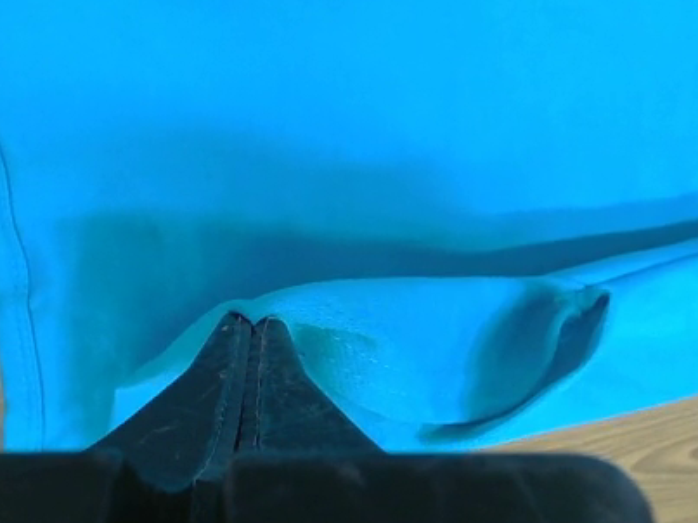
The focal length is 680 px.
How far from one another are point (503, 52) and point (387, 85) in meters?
0.045

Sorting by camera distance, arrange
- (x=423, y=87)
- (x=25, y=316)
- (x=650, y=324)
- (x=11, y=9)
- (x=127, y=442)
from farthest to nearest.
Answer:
1. (x=650, y=324)
2. (x=423, y=87)
3. (x=25, y=316)
4. (x=11, y=9)
5. (x=127, y=442)

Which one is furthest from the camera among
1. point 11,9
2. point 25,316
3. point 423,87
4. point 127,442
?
point 423,87

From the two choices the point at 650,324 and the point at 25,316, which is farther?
the point at 650,324

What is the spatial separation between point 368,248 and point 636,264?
113 mm

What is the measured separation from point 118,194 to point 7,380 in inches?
2.95

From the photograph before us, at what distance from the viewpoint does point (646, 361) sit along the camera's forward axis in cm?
30.5

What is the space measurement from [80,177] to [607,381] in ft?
0.757

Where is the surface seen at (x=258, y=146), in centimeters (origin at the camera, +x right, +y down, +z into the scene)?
(-3.0, -3.8, 22.3)

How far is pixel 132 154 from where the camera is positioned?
0.208 metres

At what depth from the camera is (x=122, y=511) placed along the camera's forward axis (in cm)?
3.9

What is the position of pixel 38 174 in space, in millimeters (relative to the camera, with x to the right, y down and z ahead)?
(-96, -27, 200)

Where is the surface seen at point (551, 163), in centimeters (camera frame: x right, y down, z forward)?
(7.7, -3.7, 26.6)

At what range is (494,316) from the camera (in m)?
0.270

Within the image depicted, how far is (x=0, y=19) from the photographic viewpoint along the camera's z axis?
18.3 cm

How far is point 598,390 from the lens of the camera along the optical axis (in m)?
0.303

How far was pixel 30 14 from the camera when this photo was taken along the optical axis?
0.606 ft

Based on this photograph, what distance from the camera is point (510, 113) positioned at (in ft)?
0.828

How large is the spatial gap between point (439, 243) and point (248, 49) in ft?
0.331

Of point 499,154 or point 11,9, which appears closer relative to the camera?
point 11,9

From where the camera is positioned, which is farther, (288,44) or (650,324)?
(650,324)

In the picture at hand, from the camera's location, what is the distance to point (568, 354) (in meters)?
0.281

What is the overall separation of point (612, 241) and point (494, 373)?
0.072m
